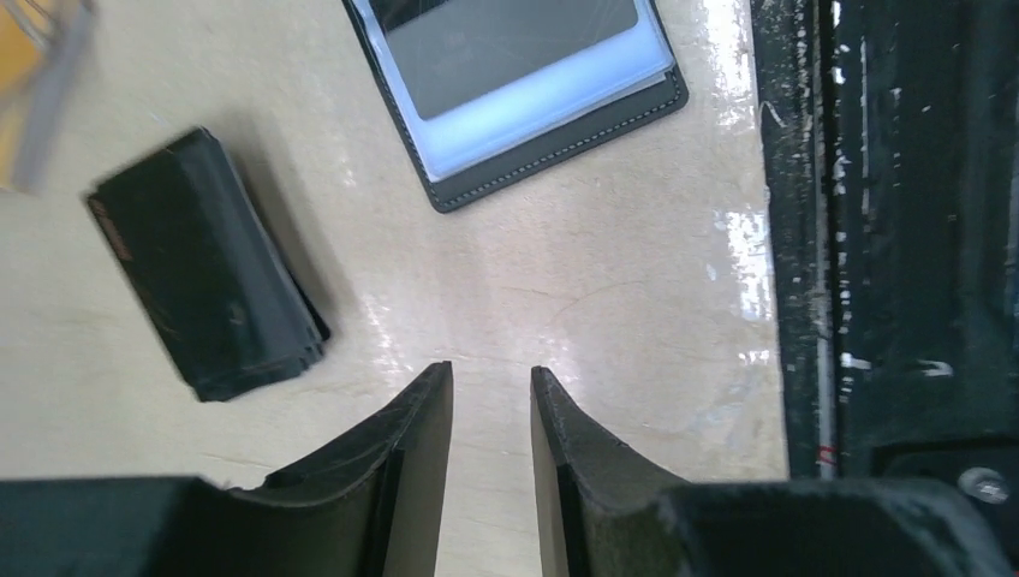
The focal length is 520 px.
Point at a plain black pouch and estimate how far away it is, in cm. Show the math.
Pixel: (242, 329)
Edge pixels: (143, 159), (272, 383)
Apparent size = sqrt((272 - 143)^2 + (383 - 159)^2) = 258 px
True size: about 9.8 cm
Distance = focal length * true size / apparent size = 520 * 9.8 / 258 = 19.8 cm
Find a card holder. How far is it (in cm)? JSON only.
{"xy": [518, 81], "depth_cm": 18.5}
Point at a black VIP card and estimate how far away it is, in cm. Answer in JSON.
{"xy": [469, 45], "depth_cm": 18.4}
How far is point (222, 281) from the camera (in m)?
0.201
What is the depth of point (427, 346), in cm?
22.6
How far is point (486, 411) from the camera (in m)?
0.231
